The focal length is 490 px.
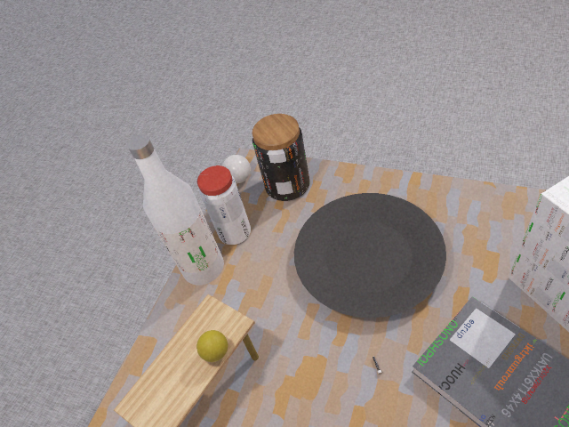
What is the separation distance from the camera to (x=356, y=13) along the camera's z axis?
2.699 metres

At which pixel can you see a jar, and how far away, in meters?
(281, 157), 0.835 meters

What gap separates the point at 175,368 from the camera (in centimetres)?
64.7

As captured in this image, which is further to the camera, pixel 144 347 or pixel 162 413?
pixel 144 347

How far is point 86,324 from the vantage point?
1.707 meters

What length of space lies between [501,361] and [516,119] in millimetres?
1608

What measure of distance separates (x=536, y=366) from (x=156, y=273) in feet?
4.599

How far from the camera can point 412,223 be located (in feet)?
2.754

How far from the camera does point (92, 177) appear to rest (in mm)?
2183

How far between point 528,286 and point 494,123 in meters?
1.464

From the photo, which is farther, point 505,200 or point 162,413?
point 505,200

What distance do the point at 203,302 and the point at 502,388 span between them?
422 millimetres

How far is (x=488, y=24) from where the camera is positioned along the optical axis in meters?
2.449

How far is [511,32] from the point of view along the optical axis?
2.379 metres

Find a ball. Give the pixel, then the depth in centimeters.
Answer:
[212,346], 61.7 centimeters

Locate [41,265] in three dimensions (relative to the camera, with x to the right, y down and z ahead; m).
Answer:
(-0.951, 0.203, 1.907)

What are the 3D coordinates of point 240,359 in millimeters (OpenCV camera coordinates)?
(-67, 224, 746)

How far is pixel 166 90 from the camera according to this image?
2.518 metres

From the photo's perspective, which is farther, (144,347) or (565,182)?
(144,347)
